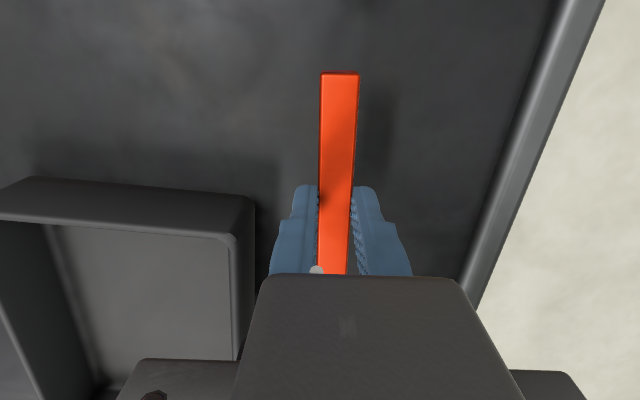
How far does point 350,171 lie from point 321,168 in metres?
0.01

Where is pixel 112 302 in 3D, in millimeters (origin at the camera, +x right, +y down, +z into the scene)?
(-195, 96, 302)

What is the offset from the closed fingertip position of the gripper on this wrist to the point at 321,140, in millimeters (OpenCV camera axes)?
(-7, -28, -17)

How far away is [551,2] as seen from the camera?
0.19 metres

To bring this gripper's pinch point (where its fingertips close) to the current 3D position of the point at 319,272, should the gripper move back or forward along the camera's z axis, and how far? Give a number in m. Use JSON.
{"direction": "back", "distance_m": 0.115}

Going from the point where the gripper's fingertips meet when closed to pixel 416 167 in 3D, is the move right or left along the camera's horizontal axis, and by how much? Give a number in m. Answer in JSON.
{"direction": "right", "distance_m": 0.065}

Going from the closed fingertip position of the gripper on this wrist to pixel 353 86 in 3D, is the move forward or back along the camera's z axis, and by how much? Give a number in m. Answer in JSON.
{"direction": "back", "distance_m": 0.028}

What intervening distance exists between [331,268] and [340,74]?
103 millimetres

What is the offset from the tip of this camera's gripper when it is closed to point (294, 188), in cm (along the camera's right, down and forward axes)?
(-2.8, -0.9, 8.4)

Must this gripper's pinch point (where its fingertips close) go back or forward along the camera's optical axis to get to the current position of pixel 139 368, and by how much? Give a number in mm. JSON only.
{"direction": "back", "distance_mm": 110}

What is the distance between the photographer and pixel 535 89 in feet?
0.68

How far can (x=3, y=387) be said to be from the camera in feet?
1.22

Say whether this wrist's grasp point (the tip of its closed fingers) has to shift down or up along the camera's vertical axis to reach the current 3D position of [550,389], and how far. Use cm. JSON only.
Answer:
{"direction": "down", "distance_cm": 3.3}

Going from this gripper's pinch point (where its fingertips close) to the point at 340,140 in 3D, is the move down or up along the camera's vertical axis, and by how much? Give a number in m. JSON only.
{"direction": "up", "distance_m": 0.028}

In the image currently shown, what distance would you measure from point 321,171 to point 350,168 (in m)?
0.01

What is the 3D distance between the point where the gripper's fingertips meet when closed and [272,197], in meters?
0.10

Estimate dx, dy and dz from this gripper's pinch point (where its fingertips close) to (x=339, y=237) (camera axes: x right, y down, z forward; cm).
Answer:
(0.3, 2.0, 0.6)

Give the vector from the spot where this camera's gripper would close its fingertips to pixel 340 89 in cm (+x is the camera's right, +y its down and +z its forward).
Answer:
(0.1, -4.9, -2.7)

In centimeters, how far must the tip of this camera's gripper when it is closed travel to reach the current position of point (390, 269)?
7.2

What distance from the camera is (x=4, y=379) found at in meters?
0.36
